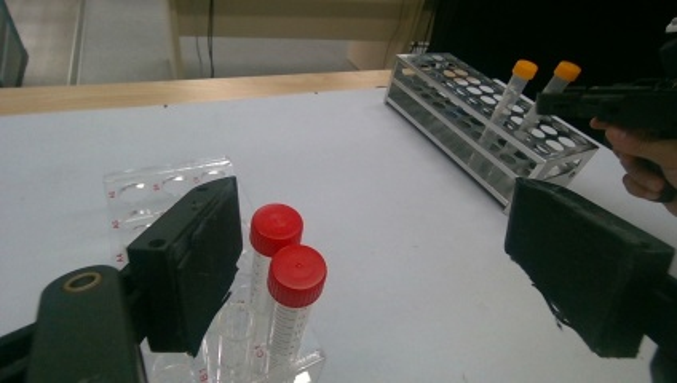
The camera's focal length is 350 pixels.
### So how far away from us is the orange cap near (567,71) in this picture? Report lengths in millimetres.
338

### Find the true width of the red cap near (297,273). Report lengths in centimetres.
1.9

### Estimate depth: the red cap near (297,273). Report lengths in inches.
4.8

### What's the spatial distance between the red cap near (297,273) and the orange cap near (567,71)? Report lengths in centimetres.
35.5

